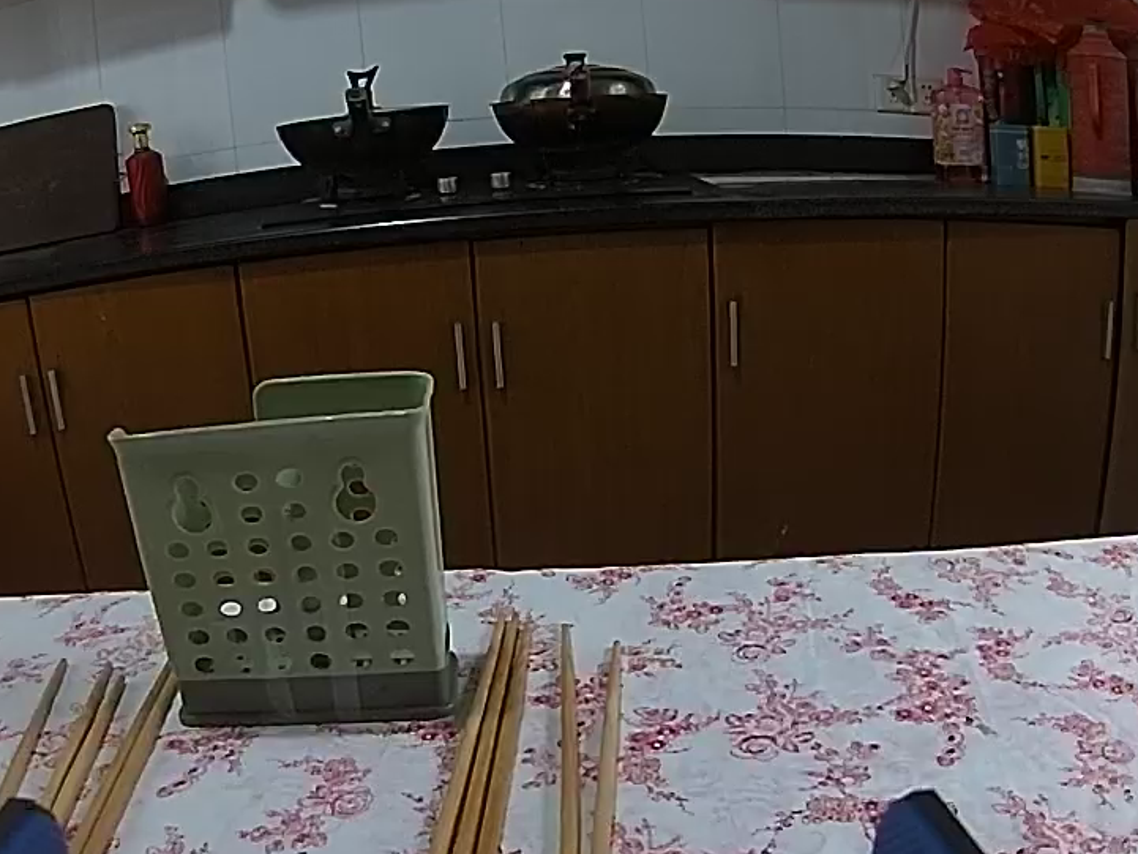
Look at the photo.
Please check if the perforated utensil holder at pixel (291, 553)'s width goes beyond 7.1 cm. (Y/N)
Y.
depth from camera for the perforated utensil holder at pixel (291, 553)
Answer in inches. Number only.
15.7
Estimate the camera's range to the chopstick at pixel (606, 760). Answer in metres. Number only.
0.384
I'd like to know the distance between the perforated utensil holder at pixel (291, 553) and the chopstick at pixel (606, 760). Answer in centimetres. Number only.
15.5
